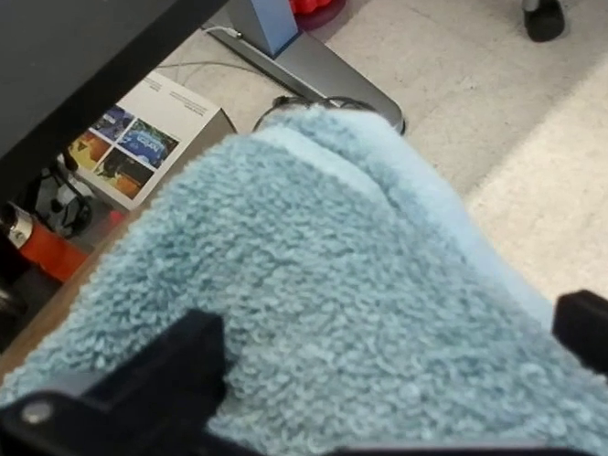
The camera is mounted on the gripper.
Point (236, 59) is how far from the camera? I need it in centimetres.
About 111.9 centimetres from the camera.

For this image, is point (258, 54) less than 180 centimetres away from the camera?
yep

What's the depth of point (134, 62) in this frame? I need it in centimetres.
I'd estimate 20.5 centimetres.

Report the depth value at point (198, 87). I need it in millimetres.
Close to 1113 millimetres.

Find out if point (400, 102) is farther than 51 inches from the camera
nope

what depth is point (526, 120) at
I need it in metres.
I'd estimate 0.948 metres.

